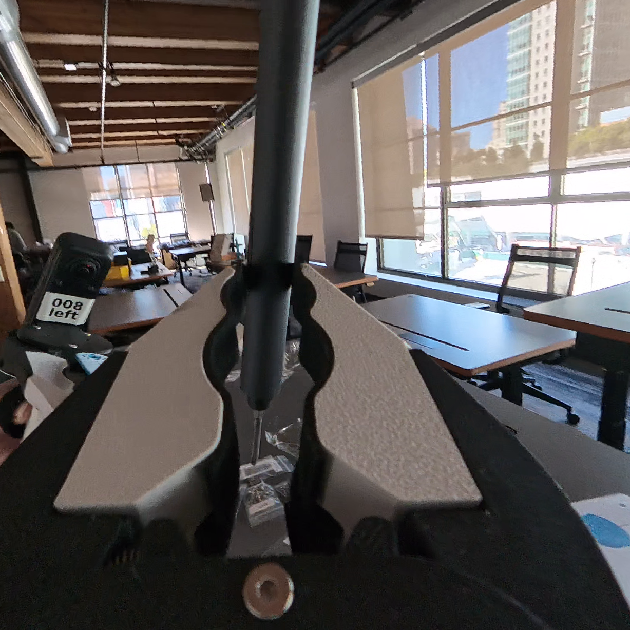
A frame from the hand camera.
Compute the depth of the grey screwdriver near (279, 151) in camera coordinates. Use a full sentence.
Answer:
The z-distance from the camera to the grey screwdriver near (279, 151) is 0.12 metres.
what is distance between the grey screwdriver near (279, 151) and the point at (316, 345)
Use a full sentence.
Answer:
The point at (316, 345) lies at a distance from the grey screwdriver near (279, 151) of about 0.06 metres.
How much deeper does the point at (587, 153) sit in the image than the point at (316, 345)? Use a full sentence.
Answer:
Relative to the camera, the point at (587, 153) is deeper than the point at (316, 345) by 3.28 metres.
Estimate the camera's range to the point at (598, 597). Use a full sentence.
Answer:
The range from the camera to the point at (598, 597) is 0.06 metres.
The point at (607, 179) nearer to the lens than the point at (622, 456)? Yes or no?
Answer:
No
Need depth of the point at (361, 59) from the camera. Use a full sentence.
Answer:
From where the picture was taken, the point at (361, 59) is about 4.91 metres away.
How far from the camera would you say the point at (241, 18) is? Use a full sentence.
Answer:
The distance from the camera to the point at (241, 18) is 4.32 metres.
how far is the point at (241, 18) from the point at (598, 597) in real life
Use a full sentence.
Answer:
A string stretched from the point at (598, 597) to the point at (241, 18) would measure 5.43 metres.
